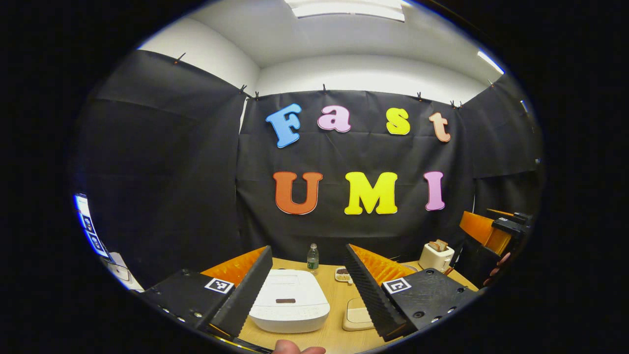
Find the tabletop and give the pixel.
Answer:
[339,300]

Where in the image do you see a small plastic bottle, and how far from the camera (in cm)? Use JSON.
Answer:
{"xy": [313, 257], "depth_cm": 66.4}

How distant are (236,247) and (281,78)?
188.5 cm

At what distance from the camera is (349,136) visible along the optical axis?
36.98 inches

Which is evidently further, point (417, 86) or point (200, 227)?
point (417, 86)

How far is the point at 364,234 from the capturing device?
876 millimetres

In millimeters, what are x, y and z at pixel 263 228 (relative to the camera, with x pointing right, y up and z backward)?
(-325, -365, -945)

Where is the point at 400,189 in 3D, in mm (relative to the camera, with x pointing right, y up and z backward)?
(542, -66, -867)

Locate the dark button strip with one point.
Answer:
(286,300)

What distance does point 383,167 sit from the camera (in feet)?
2.968

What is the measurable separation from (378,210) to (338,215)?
0.250 meters

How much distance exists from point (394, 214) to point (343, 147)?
0.573 metres

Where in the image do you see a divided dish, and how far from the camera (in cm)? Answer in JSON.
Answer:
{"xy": [342, 274], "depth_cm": 65.8}

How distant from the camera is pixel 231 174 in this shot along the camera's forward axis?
921 mm

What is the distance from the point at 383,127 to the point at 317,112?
44.9 cm

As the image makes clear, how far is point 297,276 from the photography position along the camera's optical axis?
18.69 inches

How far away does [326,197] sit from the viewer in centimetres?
94.1

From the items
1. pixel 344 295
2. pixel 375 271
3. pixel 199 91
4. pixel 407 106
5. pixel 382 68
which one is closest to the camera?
pixel 375 271

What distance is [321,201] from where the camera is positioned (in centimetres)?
94.1

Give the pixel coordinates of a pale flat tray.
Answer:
[355, 314]

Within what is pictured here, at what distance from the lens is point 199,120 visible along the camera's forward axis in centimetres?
66.2

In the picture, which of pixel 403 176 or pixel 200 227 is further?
pixel 403 176
